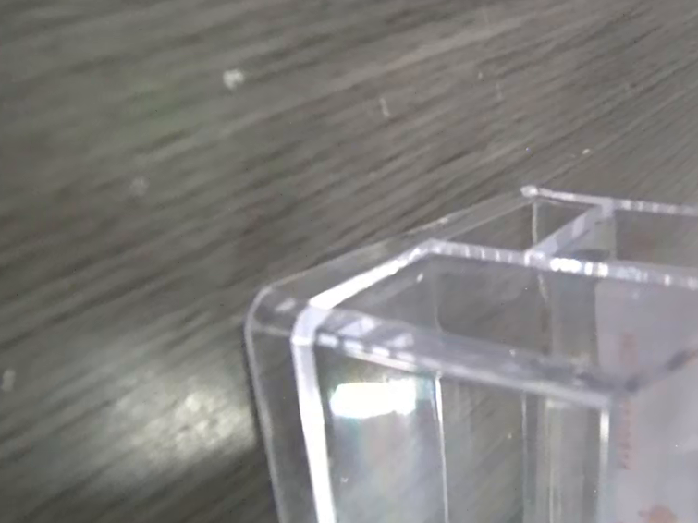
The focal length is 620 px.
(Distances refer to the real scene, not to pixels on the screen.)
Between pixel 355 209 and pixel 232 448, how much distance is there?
0.116ft

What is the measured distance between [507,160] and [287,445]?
2.26 inches

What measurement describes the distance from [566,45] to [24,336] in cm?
9.5

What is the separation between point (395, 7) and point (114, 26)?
0.037 metres

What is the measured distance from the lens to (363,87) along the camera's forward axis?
0.281 feet

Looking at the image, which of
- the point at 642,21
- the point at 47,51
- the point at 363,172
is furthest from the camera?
the point at 642,21

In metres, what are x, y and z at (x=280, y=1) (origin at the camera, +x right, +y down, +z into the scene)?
(-0.008, -0.029, 0.076)

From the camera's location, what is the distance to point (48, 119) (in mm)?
65

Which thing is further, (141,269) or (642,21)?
(642,21)

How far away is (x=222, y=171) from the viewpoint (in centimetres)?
7.7

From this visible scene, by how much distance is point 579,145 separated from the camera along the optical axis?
11.8cm

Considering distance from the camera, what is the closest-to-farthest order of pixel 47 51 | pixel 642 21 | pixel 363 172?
pixel 47 51
pixel 363 172
pixel 642 21

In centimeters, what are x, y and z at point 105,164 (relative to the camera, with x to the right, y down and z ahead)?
(-2.5, -0.9, 6.9)

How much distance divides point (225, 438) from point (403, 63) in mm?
55

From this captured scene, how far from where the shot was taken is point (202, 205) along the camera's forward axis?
3.01 inches

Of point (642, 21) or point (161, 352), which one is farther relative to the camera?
point (642, 21)

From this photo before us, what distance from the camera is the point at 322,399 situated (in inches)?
3.60

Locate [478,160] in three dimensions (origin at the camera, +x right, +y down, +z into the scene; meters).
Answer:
(0.022, -0.016, 0.102)

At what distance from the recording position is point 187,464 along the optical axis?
0.083m

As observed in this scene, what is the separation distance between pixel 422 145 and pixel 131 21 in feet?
0.142

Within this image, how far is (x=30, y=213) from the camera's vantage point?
0.217 ft

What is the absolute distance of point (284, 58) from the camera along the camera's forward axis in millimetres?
78
